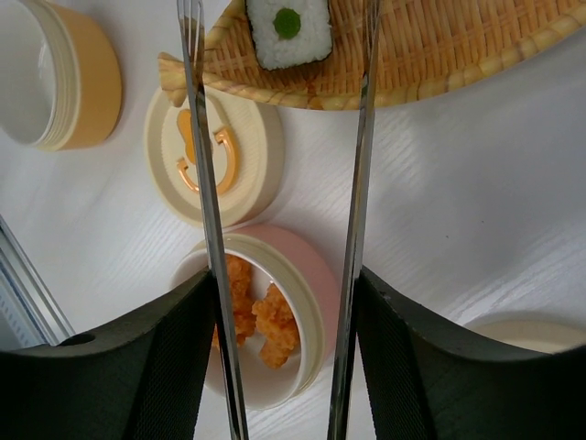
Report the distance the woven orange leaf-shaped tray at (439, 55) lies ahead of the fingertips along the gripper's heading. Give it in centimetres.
9 cm.
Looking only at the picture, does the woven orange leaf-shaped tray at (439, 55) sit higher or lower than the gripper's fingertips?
Higher.
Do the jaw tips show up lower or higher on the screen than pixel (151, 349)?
Higher.
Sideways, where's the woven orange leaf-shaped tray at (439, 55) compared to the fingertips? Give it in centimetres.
Right: 8 cm.
